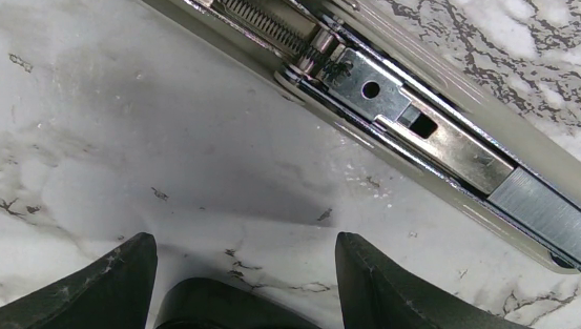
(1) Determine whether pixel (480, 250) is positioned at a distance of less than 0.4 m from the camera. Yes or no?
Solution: Yes.
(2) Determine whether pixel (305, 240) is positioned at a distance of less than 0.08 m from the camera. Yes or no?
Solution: No.
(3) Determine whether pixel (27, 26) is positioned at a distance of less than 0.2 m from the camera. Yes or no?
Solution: Yes.
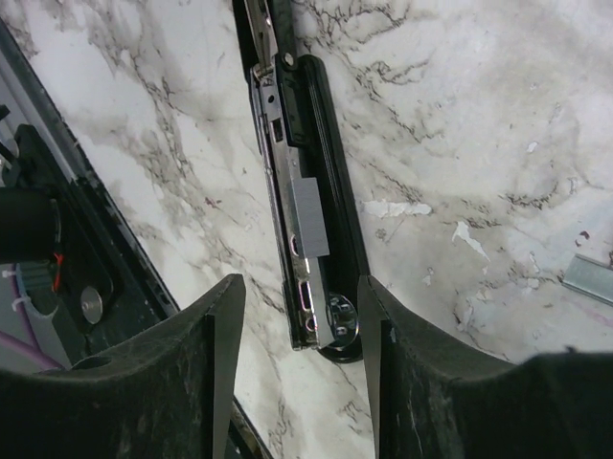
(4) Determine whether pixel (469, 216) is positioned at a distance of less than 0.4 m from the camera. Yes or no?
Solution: Yes.
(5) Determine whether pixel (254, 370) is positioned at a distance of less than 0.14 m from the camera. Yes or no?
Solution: No.
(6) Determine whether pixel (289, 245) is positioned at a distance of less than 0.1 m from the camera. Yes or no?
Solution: No.
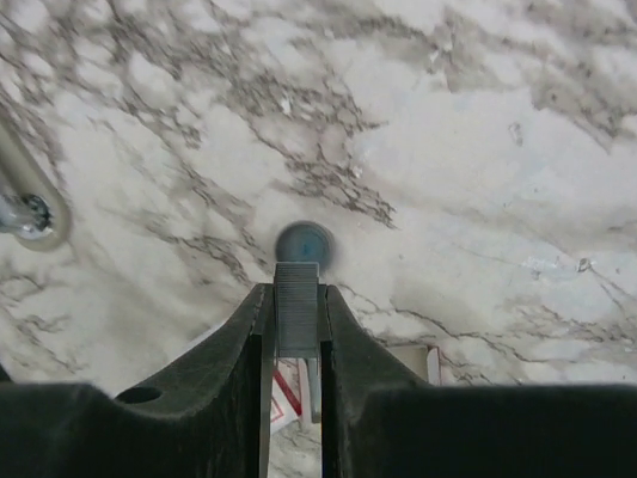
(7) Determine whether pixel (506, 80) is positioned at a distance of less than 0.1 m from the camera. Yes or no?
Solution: No.
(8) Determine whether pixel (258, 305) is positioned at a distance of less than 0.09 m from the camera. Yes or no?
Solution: No.
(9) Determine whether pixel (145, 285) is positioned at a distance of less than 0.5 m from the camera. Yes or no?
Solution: Yes.
